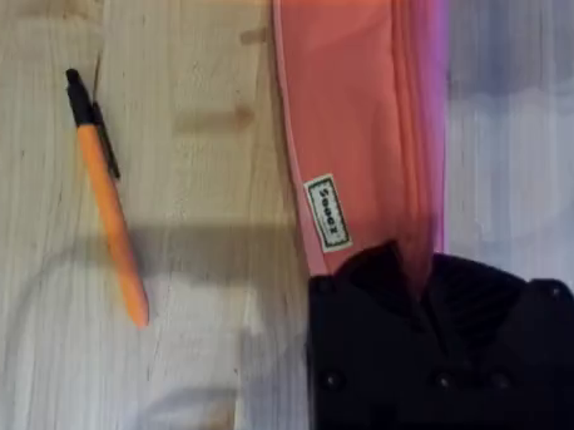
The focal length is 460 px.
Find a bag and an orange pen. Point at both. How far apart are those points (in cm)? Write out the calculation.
Bag: at (360, 114), depth ~ 19.3 cm
Orange pen: at (109, 226), depth ~ 24.6 cm
Gap across the image ~ 13.6 cm
Depth gap = 24.6 - 19.3 = 5.3 cm
Distance = sqrt(gap across the image**2 + depth gap**2) = sqrt(13.6**2 + 5.3**2) = 14.6 cm
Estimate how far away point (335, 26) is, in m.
0.20
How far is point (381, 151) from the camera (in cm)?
18.8
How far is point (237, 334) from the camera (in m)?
0.25
